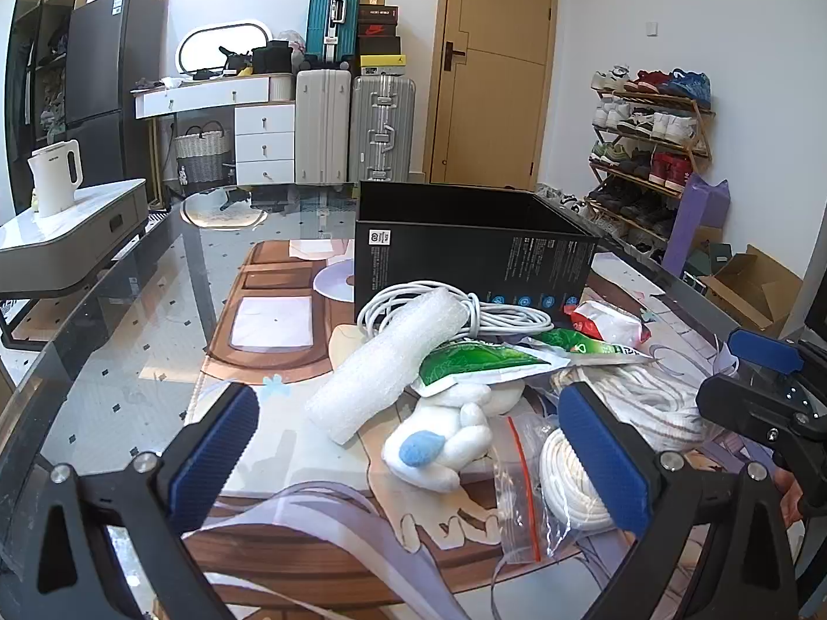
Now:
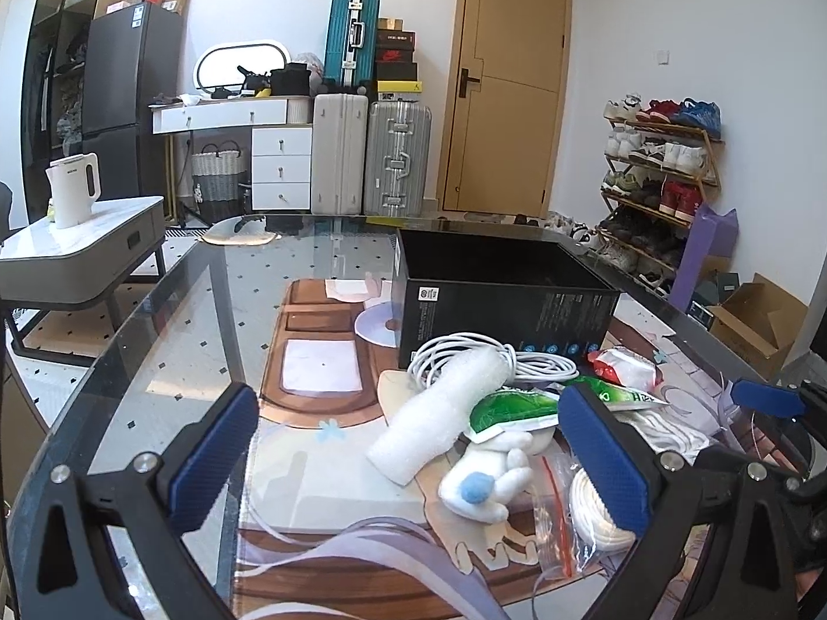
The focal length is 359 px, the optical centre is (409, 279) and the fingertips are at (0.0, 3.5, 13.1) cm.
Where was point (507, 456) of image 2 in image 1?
[460, 412]
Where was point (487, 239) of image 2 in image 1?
[452, 188]
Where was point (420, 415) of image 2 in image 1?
[362, 365]
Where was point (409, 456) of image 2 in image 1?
[349, 411]
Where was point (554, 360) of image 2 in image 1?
[525, 312]
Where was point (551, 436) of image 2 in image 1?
[520, 393]
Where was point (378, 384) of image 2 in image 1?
[331, 339]
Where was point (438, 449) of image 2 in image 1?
[381, 402]
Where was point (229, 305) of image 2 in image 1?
[205, 280]
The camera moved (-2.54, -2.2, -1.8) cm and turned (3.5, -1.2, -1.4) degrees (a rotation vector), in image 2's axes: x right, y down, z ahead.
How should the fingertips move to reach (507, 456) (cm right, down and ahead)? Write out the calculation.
Match in image 1: (460, 412)
Lens distortion: too large to triangulate
Estimated depth ≈ 16.2 cm
Right of the camera ≈ 5.0 cm
Down from the camera ≈ 9.0 cm
Offset = (right, down, depth) - fingertips = (5.0, 9.0, 16.2) - (0.0, 3.5, 13.1) = (5.0, 5.5, 3.1) cm
Between the fingers? no
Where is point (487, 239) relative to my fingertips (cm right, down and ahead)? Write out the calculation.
Match in image 1: (452, 188)
Lens distortion: small
Without the rotation = (452, 188) rotated by (-3.5, 1.2, 1.4) degrees = (461, 212)
Disparity in y = 212 - 239 = -27 px
Pixels from centre = 212 - 279 = -67 px
Depth = (focal length * move down - pixels from centre * move ahead) / disparity = (359 * (-2.2) - (-67) * (-1.8)) / (-27) = (-789.8 - 120.6) / (-27) = -910.4 / (-27) = 33.7 cm
Right of the camera ≈ 7.5 cm
Down from the camera ≈ -3.9 cm
Offset = (right, down, depth) - fingertips = (7.5, -3.9, 33.7) - (0.0, 3.5, 13.1) = (7.5, -7.4, 20.6) cm
Between the fingers? no
